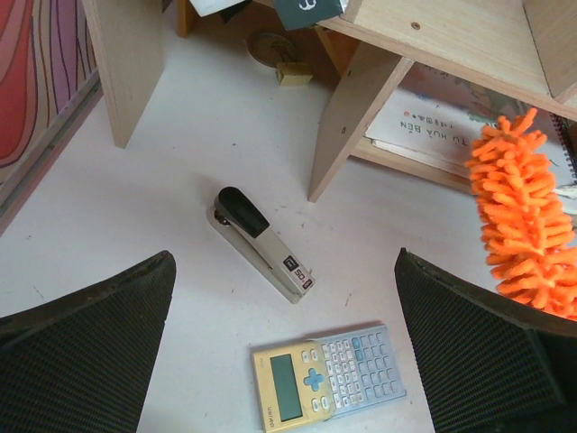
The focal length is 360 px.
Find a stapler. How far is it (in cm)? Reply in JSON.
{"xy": [262, 242], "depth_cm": 38.4}
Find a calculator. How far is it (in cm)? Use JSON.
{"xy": [326, 375], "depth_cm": 36.9}
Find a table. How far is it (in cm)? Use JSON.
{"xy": [225, 316], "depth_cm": 38.4}
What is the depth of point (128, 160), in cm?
43.5
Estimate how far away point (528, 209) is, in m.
0.290
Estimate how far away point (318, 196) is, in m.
0.467
